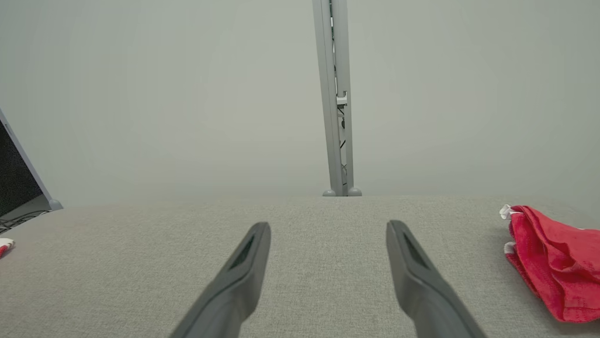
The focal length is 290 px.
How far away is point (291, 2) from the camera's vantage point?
66.9 cm

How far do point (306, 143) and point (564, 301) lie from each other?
63.2 centimetres

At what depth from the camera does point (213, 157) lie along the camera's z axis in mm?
851

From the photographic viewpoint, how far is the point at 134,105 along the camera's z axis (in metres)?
0.837

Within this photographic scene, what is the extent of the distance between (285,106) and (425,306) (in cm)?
71.6

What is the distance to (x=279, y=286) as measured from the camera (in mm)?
311

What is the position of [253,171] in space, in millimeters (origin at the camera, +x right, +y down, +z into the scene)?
(-132, 9, 844)

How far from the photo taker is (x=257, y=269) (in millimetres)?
86

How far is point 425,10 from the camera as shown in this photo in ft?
2.034

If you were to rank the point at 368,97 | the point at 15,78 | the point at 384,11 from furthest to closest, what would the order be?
the point at 15,78, the point at 368,97, the point at 384,11

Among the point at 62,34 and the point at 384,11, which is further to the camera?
the point at 62,34

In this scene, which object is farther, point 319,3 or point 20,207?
point 20,207

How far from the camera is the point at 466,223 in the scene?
0.383 metres

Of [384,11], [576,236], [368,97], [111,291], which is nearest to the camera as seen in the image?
[576,236]

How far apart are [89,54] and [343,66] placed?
651 millimetres

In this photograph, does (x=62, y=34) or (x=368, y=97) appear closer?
(x=368, y=97)

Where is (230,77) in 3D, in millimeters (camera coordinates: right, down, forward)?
(-170, -222, 757)

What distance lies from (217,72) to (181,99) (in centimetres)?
12.7

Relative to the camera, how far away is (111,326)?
29.4 cm

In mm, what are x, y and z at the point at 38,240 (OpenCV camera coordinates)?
(-448, 122, 504)

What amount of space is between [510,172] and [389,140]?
1.060 ft

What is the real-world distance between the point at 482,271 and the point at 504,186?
53.7 cm

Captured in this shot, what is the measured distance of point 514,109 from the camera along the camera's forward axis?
0.644 metres
